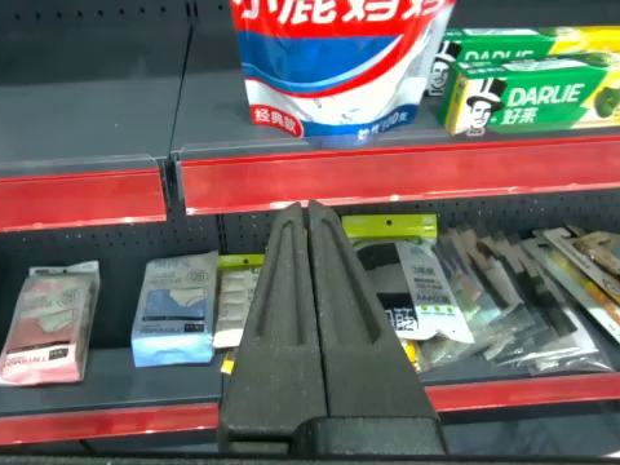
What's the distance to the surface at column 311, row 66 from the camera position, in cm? 27.5
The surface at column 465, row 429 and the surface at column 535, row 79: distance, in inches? 31.0
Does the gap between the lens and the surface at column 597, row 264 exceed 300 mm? yes
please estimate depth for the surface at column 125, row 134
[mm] 321
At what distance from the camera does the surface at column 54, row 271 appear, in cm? 69.3
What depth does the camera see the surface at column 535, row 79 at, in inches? 12.0
